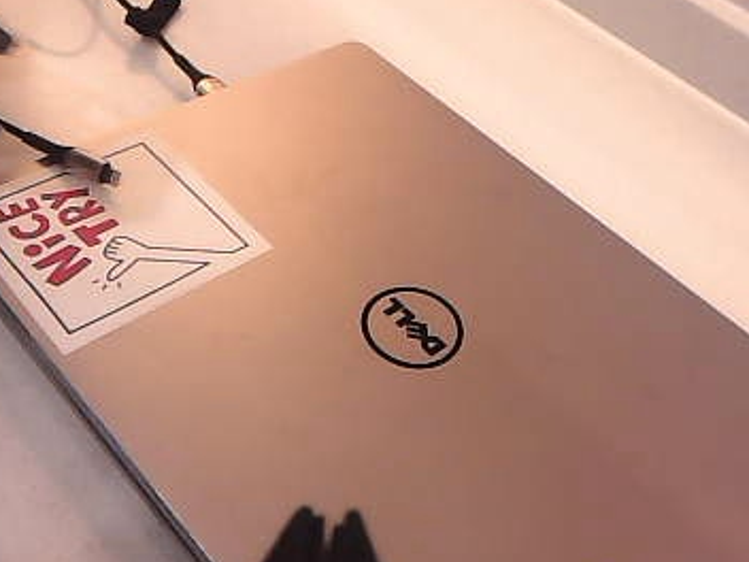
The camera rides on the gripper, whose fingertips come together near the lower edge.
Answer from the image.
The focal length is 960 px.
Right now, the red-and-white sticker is 30.4 cm from the gripper tips.
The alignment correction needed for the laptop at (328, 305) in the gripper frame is 3.3 cm to the left and 15.9 cm down.
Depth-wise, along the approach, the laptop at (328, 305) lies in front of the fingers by 23.2 cm.
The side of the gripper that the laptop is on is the left.
